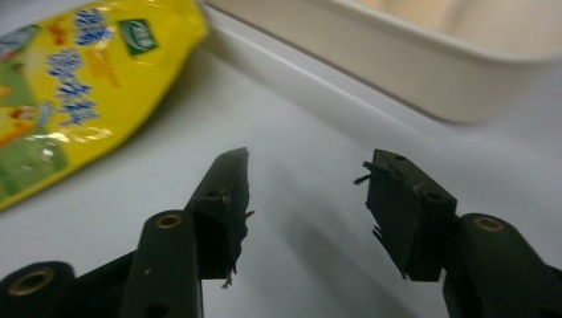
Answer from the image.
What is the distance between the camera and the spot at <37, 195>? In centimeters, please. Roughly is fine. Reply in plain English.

The distance between the lens and the spot at <37, 195> is 16cm.

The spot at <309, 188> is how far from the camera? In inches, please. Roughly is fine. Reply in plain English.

Looking through the camera, the spot at <309, 188> is about 5in away.

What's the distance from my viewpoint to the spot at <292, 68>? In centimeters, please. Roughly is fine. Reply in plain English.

The camera is separated from the spot at <292, 68> by 17cm.

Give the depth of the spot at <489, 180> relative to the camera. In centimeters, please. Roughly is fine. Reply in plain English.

From where the picture was taken, the spot at <489, 180> is about 13cm away.

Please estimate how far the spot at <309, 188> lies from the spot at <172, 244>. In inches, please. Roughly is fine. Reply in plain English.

Taking depth into account, the spot at <309, 188> and the spot at <172, 244> are 3in apart.

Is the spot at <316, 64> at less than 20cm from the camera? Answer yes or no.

yes

